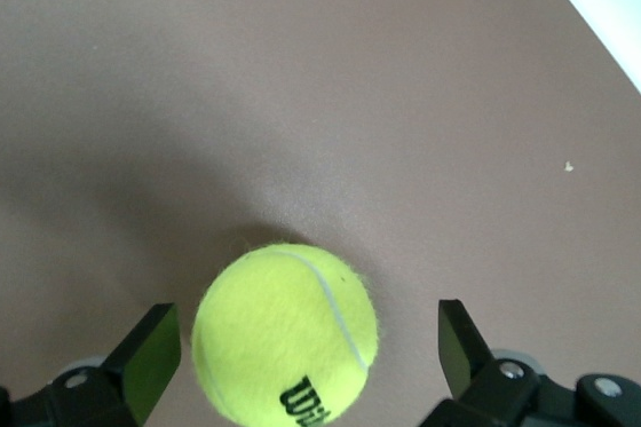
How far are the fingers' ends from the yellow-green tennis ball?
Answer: 3.4 centimetres
